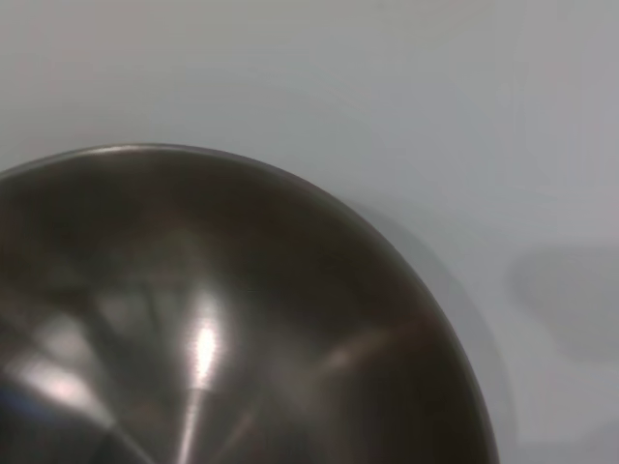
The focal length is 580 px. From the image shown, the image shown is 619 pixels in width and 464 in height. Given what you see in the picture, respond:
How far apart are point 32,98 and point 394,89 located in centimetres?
17.9

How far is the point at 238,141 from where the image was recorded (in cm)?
28.2

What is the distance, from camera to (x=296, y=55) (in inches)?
11.86

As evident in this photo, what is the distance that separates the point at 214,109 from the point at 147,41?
0.179ft

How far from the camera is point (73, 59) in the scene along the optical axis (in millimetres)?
298

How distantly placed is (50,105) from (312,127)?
129 mm

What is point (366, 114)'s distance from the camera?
288mm

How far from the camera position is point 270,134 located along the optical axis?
28.3 centimetres

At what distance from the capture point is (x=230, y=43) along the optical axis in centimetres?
30.3

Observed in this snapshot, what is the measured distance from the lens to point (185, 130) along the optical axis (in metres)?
0.285

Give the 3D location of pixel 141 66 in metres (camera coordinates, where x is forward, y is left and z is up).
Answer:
(0.297, 0.088, 0.084)

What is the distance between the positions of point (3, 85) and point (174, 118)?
3.46 inches

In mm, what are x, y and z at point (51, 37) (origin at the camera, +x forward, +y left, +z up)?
(303, 135, 101)

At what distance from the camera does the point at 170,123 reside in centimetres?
28.7
